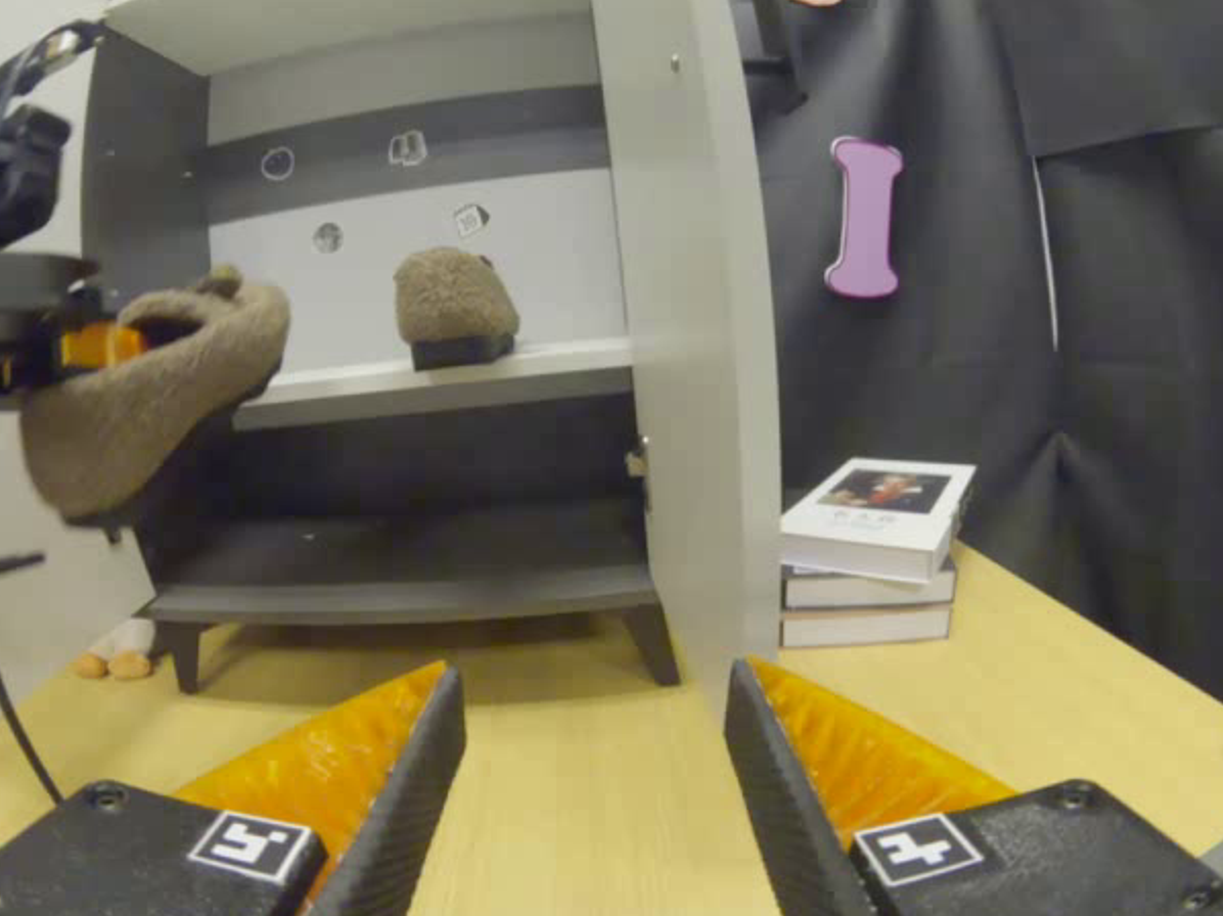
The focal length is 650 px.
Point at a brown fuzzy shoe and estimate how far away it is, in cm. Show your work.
Position in the image: (457, 311)
Edges: (395, 313), (509, 298)
Size in pixels = sqrt((509 - 395)^2 + (313 - 298)^2) = 115 px
True size: about 7.6 cm
Distance = focal length * true size / size in pixels = 650 * 7.6 / 115 = 43.0 cm
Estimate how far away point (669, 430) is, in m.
0.347
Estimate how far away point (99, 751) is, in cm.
38.0
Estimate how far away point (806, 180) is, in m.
0.913
